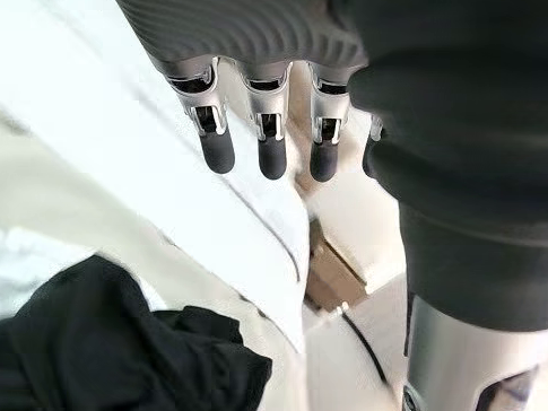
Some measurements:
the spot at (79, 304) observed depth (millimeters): 253
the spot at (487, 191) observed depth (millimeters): 49
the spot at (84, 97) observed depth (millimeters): 620
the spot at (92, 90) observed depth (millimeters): 654
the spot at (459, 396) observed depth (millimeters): 67
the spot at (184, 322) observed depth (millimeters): 353
